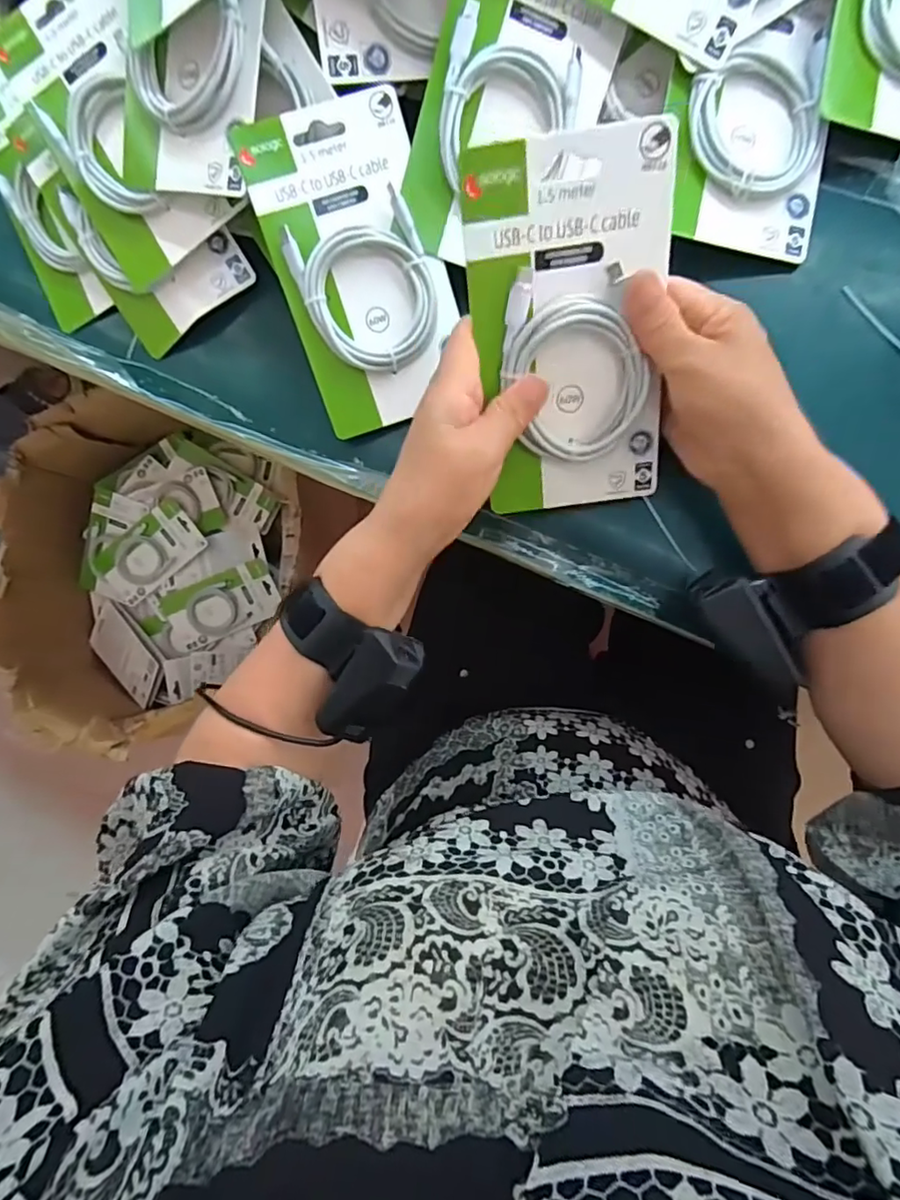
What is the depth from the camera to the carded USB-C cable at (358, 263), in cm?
35.9
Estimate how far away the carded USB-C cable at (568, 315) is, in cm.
30.6
